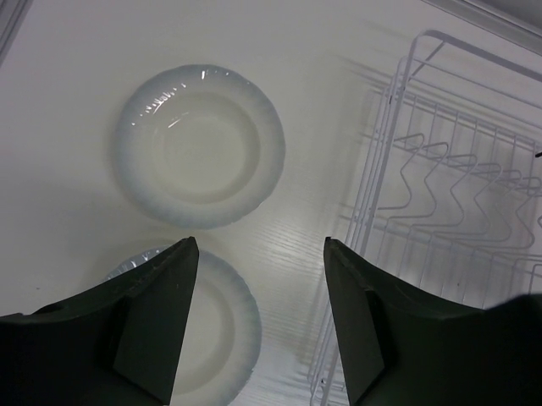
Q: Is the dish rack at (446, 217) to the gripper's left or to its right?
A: right
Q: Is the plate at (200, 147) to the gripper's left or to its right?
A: left
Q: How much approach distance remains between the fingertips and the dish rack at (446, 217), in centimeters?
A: 18.0 centimeters
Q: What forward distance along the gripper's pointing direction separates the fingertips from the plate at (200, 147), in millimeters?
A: 217 millimeters
